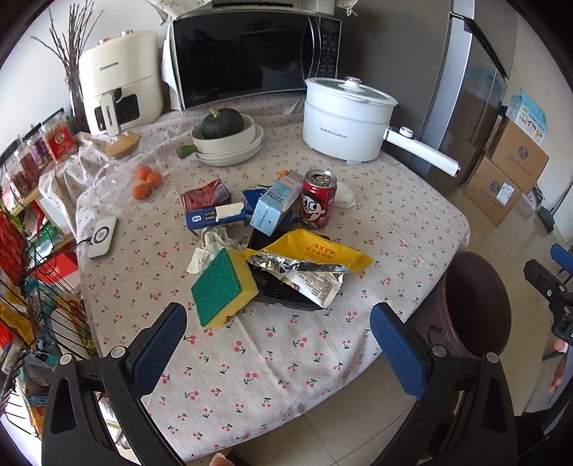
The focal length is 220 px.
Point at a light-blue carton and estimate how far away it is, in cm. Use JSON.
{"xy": [274, 206], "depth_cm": 28.3}
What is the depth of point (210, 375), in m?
0.22
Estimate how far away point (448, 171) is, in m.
0.40
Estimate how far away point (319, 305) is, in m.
0.25
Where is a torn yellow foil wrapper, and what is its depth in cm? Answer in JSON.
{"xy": [315, 253], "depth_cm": 27.6}
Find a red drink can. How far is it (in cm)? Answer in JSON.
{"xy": [317, 201], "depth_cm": 31.2}
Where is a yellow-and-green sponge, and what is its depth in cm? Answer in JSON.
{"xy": [224, 287], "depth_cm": 22.8}
